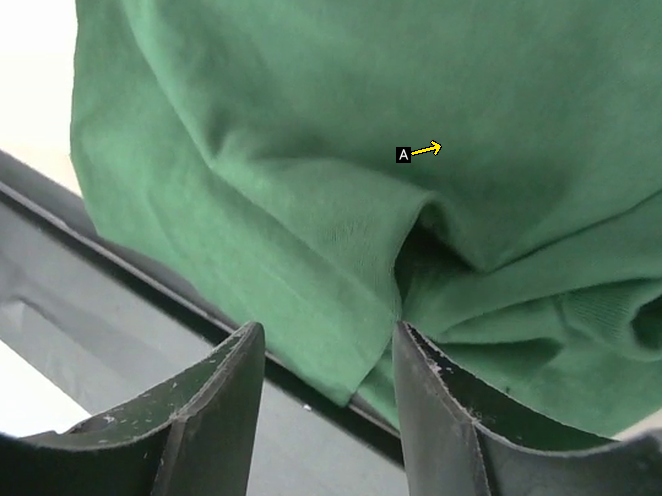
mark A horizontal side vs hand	right
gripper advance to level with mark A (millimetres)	71
